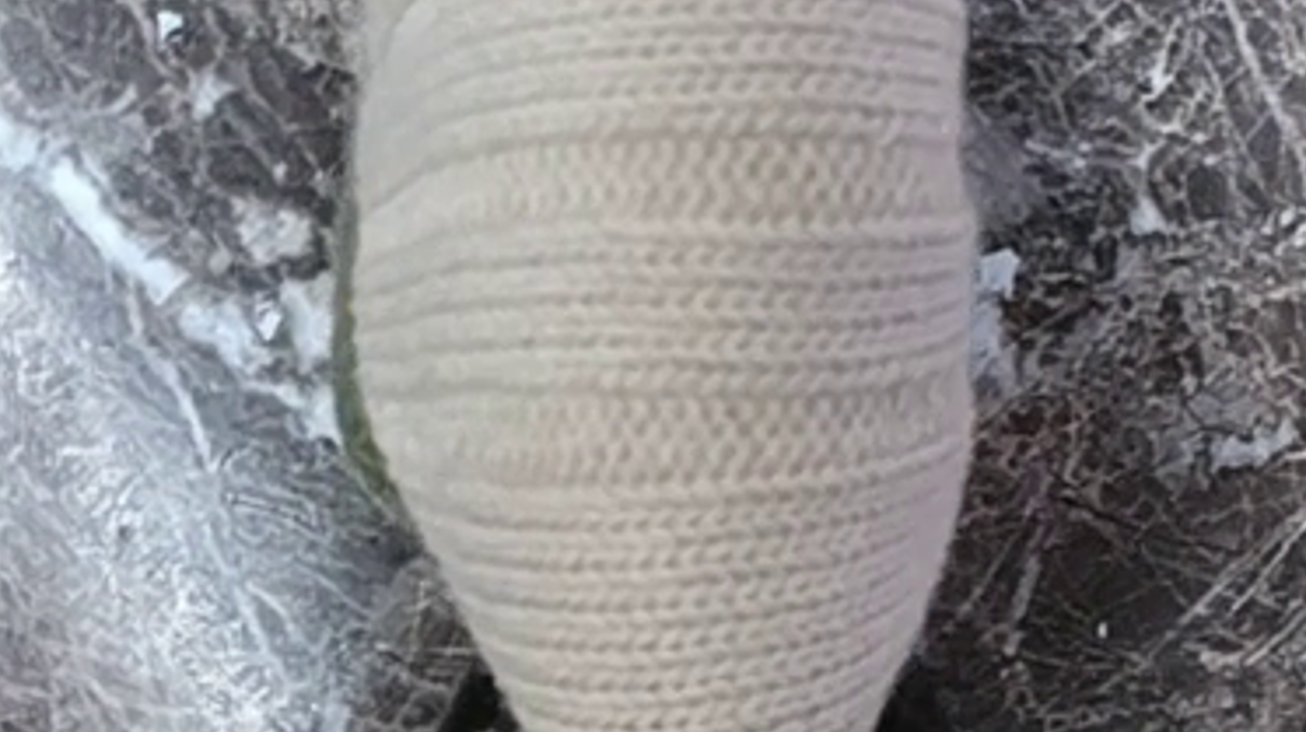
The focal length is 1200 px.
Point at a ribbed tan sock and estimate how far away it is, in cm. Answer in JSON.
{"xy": [670, 246], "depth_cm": 6.2}
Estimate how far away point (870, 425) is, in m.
0.065
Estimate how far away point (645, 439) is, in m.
0.062
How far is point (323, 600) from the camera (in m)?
0.142
